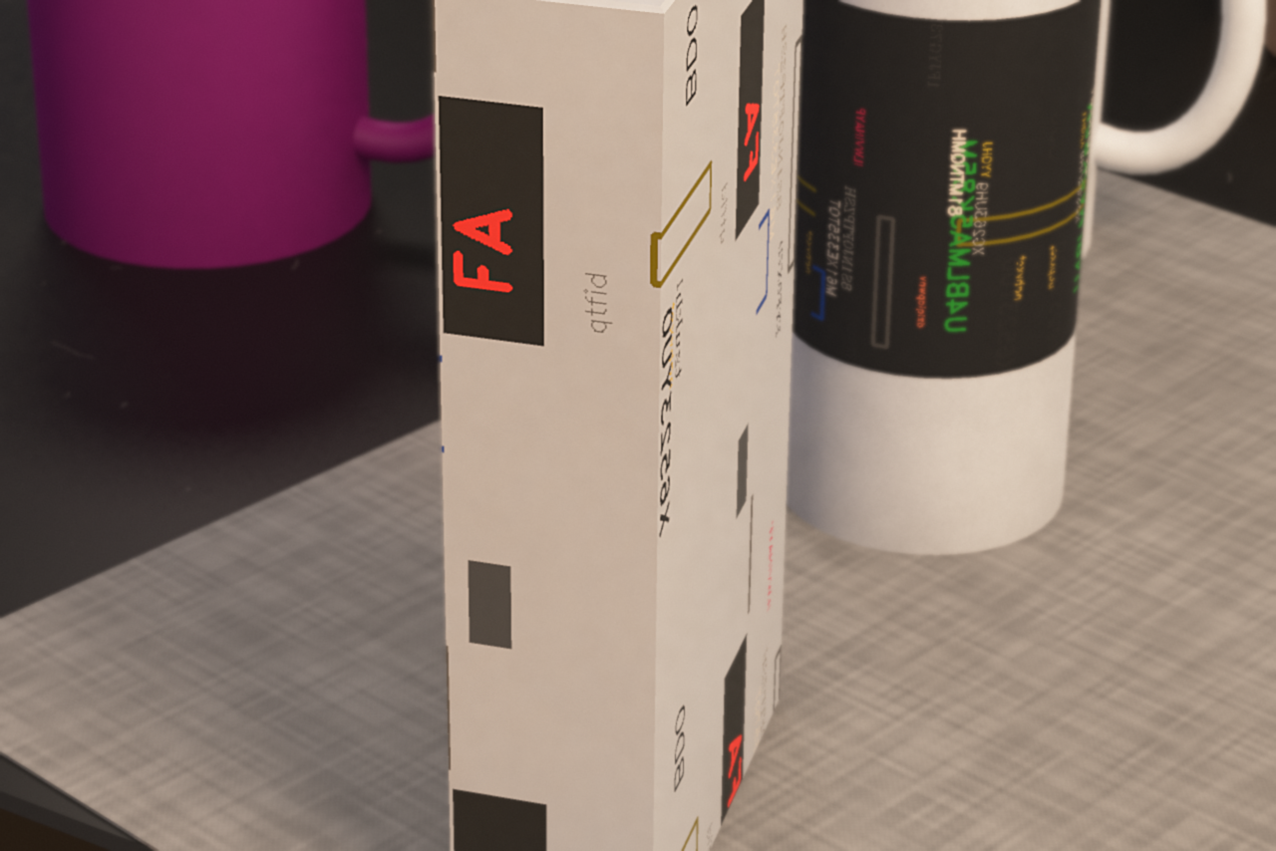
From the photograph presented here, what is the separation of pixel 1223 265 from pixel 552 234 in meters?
0.35

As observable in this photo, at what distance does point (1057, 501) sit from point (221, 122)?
0.23m

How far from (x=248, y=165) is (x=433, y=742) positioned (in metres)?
0.22

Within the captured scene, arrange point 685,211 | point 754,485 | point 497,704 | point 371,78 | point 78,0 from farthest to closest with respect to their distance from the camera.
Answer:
point 371,78
point 78,0
point 754,485
point 497,704
point 685,211

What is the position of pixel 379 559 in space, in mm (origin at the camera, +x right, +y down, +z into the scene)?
(-52, 27, 658)

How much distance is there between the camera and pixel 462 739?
1.716 ft

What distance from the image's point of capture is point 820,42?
0.63 meters

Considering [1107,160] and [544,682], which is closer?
[544,682]

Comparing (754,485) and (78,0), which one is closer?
(754,485)

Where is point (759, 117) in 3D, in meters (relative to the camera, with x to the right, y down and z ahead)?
(0.020, -0.050, 0.526)

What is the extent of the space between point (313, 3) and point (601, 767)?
0.994ft

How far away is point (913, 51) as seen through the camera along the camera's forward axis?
613 mm

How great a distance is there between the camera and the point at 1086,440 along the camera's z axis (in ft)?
2.32

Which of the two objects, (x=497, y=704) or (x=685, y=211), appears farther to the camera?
(x=497, y=704)

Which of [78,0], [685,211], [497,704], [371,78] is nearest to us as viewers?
[685,211]

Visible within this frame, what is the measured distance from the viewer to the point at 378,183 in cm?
83.2

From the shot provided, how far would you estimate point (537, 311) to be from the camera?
48.4 cm

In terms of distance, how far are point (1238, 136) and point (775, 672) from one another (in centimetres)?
32.0

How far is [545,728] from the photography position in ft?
1.70

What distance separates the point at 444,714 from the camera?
60.6cm

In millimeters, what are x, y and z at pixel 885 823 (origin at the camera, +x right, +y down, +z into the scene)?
(44, 70, 576)

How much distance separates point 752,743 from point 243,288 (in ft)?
0.77

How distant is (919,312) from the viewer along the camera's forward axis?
63.7 cm
